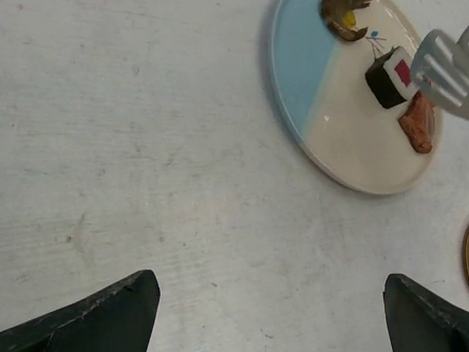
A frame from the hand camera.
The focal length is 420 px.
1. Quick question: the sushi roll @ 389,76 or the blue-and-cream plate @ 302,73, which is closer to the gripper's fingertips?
blue-and-cream plate
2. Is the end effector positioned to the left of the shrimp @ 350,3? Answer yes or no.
Yes
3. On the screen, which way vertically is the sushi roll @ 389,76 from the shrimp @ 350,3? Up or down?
down
